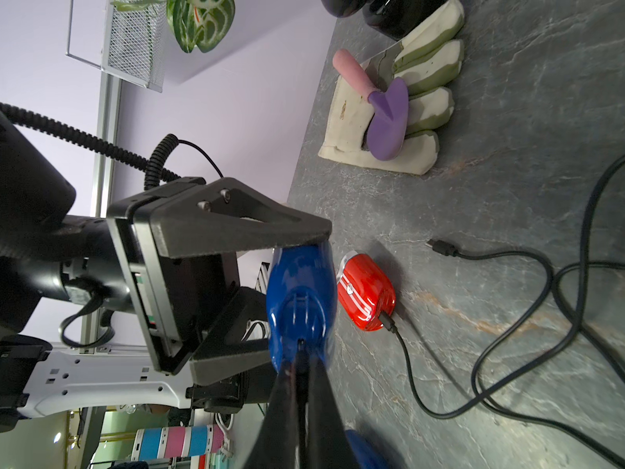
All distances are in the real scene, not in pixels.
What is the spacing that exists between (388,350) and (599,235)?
165mm

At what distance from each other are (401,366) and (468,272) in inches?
3.79

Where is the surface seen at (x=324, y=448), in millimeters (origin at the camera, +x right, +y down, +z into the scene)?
(2, 45, 60)

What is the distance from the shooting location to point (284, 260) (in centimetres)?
12.5

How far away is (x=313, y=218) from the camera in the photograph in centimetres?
14.2

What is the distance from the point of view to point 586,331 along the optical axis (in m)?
0.135

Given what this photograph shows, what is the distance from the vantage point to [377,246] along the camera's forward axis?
288mm

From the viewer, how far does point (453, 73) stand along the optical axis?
0.223m

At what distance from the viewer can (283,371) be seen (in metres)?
0.087

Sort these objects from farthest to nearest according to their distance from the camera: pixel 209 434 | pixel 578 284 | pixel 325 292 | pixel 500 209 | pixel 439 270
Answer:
pixel 209 434 > pixel 439 270 > pixel 500 209 > pixel 578 284 > pixel 325 292

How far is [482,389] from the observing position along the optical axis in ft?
0.567

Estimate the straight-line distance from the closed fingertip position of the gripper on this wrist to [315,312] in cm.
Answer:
2.4

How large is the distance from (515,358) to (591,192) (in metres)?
0.091

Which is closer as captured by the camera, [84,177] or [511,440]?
[511,440]

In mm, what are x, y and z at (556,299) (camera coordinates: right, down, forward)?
(126, 32, 145)

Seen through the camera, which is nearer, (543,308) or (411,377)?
(543,308)

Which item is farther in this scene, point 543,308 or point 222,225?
point 543,308

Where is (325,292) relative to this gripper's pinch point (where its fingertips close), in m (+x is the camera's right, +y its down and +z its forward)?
(0.010, -0.025, 0.018)

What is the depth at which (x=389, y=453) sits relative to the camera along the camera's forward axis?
230 millimetres

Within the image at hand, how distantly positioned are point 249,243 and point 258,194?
0.039m

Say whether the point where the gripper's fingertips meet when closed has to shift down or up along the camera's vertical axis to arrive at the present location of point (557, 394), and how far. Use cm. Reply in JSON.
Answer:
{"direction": "down", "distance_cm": 2.7}

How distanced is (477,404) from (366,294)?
101 mm

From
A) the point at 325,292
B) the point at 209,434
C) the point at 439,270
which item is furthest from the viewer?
the point at 209,434

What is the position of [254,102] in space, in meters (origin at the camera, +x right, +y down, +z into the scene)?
(-0.126, -0.263, 0.550)

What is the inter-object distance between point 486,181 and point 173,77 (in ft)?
1.841

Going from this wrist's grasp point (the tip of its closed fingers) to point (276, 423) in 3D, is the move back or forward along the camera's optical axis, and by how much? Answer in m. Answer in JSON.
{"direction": "back", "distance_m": 0.030}

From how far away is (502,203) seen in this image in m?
0.179
